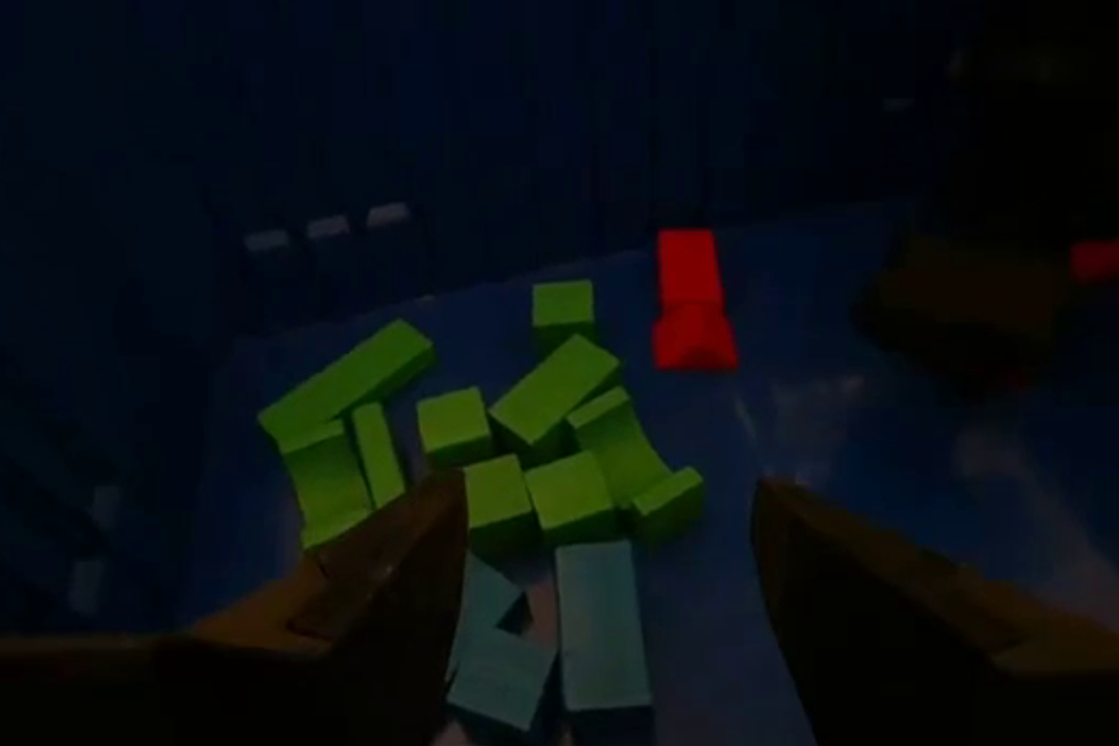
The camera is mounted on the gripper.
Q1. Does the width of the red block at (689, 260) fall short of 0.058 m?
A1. Yep

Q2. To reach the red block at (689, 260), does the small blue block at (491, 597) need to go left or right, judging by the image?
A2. Right

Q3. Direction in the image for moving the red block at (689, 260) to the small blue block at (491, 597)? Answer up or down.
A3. Down

